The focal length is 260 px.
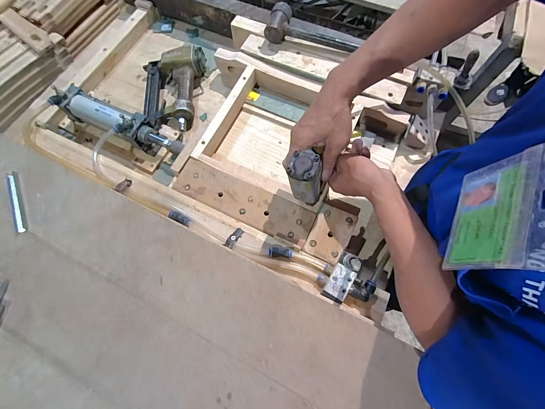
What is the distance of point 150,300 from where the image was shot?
368mm

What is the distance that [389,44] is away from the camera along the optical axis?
34.1 cm

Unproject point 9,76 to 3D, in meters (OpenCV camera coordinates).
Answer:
(-1.045, -0.510, 1.033)

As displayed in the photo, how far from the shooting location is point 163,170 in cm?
61.3

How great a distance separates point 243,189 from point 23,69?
3.835ft

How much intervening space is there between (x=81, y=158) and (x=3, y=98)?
0.870 m

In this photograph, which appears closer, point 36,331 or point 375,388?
point 375,388

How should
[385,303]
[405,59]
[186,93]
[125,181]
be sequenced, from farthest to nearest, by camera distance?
1. [186,93]
2. [125,181]
3. [385,303]
4. [405,59]

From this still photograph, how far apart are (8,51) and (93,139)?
0.889m

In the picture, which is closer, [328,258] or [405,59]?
[405,59]

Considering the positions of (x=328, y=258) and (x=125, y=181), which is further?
(x=125, y=181)

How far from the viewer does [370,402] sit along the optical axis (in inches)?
12.52

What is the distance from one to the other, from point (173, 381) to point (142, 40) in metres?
0.875

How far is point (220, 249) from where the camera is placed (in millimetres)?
391

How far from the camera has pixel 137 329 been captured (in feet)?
1.166

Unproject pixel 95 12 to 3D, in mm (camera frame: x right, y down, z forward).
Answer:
(-1037, -1128, 1525)

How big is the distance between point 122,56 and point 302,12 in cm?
53.5

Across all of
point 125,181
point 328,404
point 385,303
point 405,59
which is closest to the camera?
point 328,404

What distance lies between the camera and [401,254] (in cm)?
35.2

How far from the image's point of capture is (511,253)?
0.180 meters

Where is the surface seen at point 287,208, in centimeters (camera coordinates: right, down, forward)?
(2.9, 0.7, 49.9)

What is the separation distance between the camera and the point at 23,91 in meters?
1.032

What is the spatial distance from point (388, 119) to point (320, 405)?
1.782 feet
